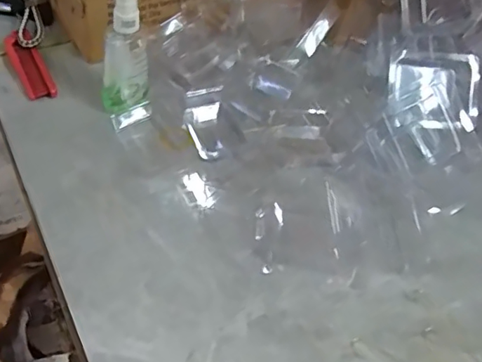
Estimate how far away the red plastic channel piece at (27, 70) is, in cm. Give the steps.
Edge pixels: (11, 32), (44, 98)
True span ≈ 7.8 cm
Span in pixels = √((44 - 11)² + (98 - 32)²) = 74 px
Focal length ≈ 520 px
Distance = focal length · true span / span in pixels = 520 · 7.8 / 74 = 54.8 cm
